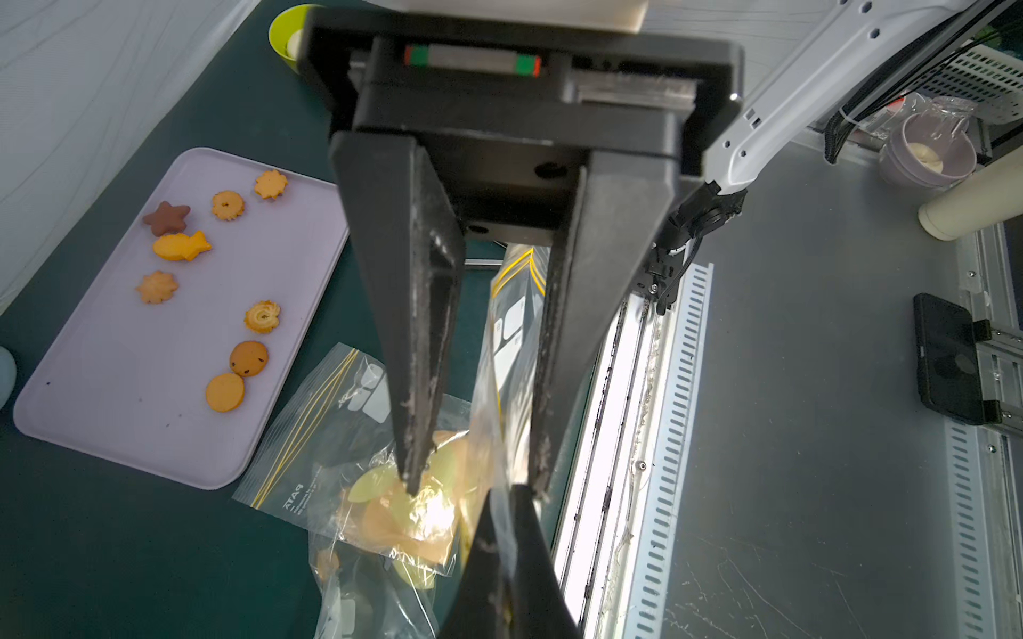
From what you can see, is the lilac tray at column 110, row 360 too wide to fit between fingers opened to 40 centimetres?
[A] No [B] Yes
A

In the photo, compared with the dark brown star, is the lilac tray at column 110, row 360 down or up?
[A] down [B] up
A

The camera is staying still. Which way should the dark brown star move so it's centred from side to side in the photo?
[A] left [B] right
B

